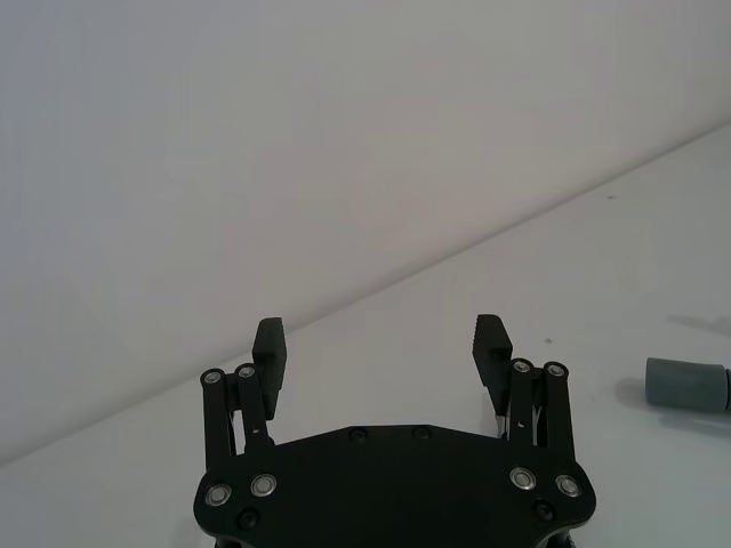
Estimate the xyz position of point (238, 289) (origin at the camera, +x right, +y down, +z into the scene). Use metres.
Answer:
(-0.118, 0.020, 0.413)

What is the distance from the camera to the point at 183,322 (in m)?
0.402

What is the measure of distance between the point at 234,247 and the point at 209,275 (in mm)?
34

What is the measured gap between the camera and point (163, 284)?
1.252 feet

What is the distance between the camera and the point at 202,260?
1.273 ft

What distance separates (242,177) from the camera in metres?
0.373

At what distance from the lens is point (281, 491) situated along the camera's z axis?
94mm

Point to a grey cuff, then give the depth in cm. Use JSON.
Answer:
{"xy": [685, 385], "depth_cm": 24.8}

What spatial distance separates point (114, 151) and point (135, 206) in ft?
0.141

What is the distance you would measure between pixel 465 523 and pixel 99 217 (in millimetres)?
350

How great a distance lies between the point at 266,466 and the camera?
10.0 cm

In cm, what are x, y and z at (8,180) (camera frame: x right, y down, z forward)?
(-24.8, -6.0, 30.8)

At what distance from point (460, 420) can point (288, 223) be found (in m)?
0.223

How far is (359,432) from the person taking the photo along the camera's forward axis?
10.8 cm

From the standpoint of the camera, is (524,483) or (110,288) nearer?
(524,483)

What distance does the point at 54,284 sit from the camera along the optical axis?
0.346m

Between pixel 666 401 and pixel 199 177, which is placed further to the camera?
pixel 199 177

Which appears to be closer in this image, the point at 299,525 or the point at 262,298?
the point at 299,525
